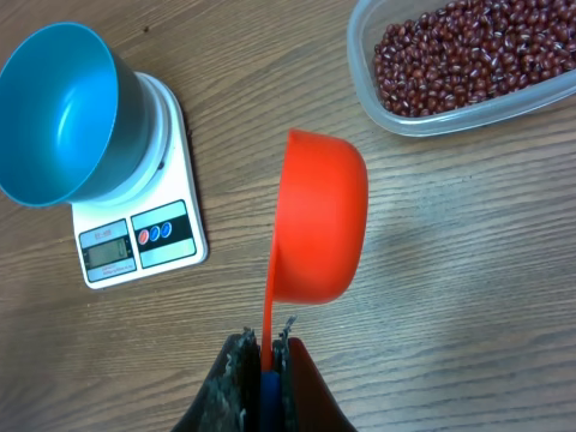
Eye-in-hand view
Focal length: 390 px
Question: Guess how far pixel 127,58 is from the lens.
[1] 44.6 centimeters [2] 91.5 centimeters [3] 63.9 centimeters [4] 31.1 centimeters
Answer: 1

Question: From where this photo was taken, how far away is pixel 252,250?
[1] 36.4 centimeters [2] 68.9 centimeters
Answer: 1

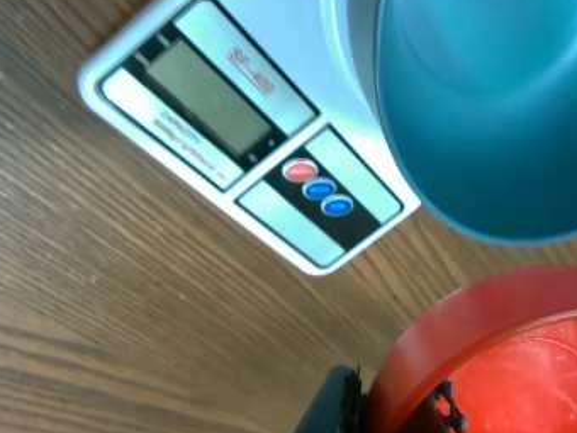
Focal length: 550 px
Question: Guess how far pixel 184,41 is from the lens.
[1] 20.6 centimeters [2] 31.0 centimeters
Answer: 1

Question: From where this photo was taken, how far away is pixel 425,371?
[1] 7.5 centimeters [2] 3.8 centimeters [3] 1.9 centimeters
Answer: 1

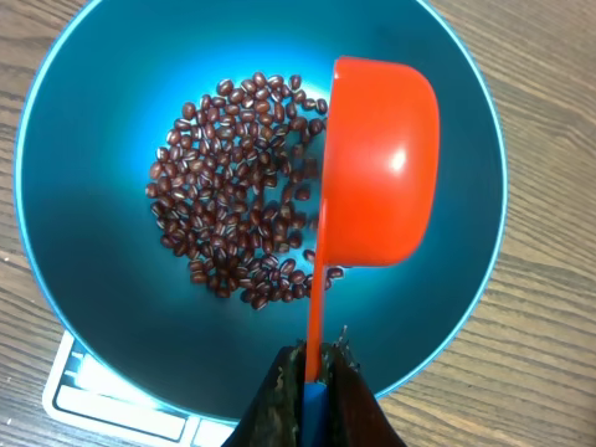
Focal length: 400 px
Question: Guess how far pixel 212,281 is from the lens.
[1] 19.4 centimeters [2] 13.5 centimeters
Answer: 1

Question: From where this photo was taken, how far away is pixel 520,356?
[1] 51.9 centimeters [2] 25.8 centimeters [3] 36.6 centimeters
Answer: 2

